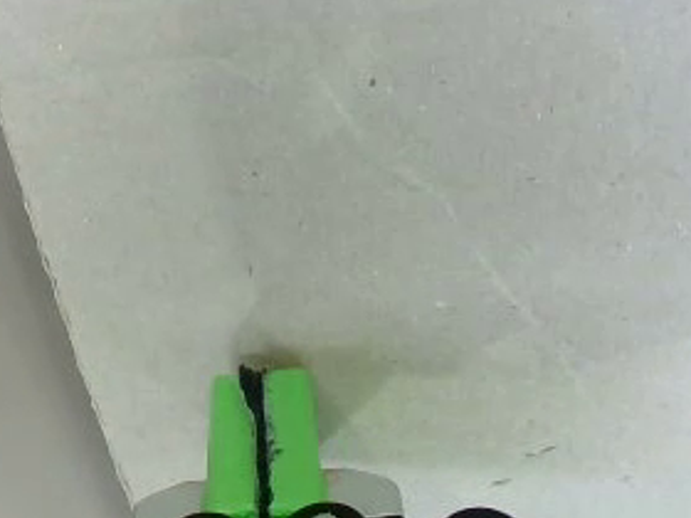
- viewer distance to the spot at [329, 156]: 5.5 inches.
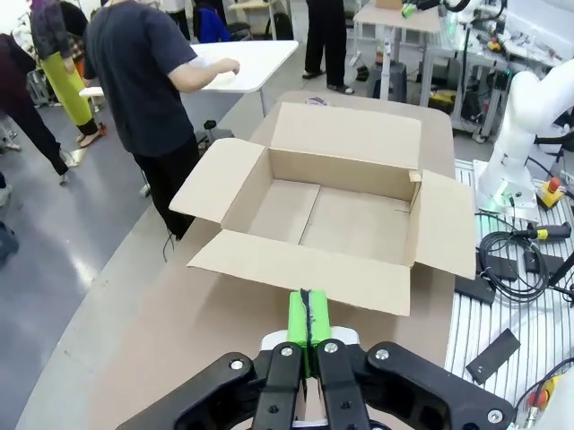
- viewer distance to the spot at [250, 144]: 29.1 inches.
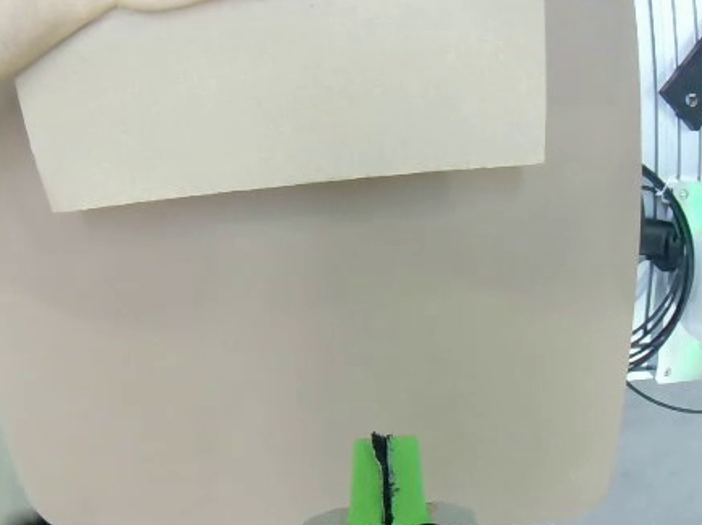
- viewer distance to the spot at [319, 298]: 18.2 inches.
